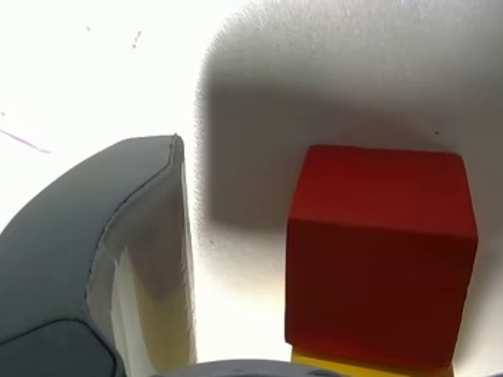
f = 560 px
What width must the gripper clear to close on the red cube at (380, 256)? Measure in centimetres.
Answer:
4.0 centimetres or so.
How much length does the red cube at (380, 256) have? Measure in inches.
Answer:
Best guess, 2.2 inches.
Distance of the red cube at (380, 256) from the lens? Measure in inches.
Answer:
Its depth is about 4.9 inches.
